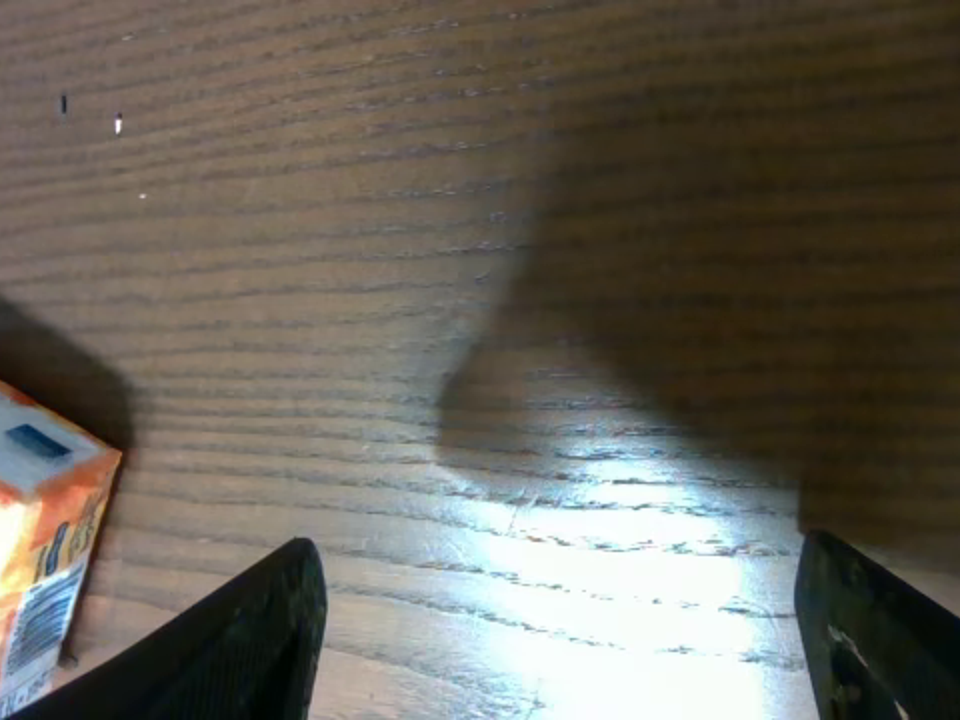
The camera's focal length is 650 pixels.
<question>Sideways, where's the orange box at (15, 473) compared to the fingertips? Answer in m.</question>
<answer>left 0.099 m</answer>
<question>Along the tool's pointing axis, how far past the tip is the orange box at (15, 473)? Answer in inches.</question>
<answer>1.1 in</answer>
